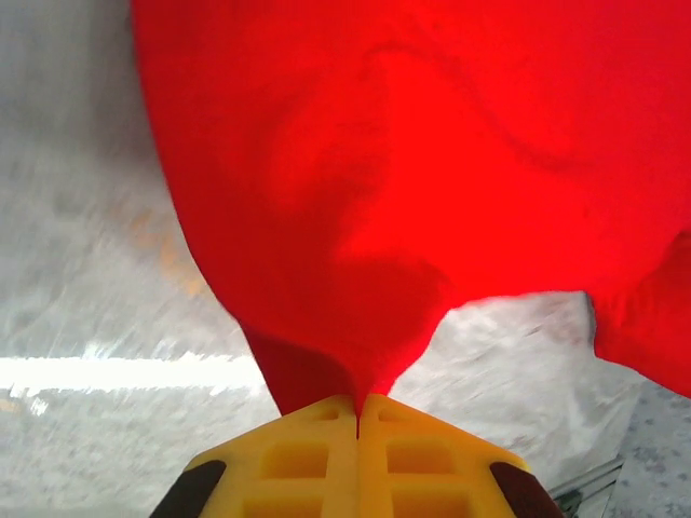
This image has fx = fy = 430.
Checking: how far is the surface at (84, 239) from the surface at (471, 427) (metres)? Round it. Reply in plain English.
My estimate is 0.30 metres.
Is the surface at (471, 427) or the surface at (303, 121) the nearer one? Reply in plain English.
The surface at (303, 121), it seems.
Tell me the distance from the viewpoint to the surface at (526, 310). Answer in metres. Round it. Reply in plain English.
Roughly 0.34 metres from the viewpoint.
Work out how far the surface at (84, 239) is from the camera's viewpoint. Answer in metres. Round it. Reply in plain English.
About 0.13 metres from the camera.
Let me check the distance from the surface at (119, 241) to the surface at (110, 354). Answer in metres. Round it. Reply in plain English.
Somewhere around 0.04 metres.
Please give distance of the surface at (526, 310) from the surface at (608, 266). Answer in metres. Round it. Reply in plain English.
Somewhere around 0.10 metres.
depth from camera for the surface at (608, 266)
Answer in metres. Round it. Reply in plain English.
Maybe 0.37 metres.
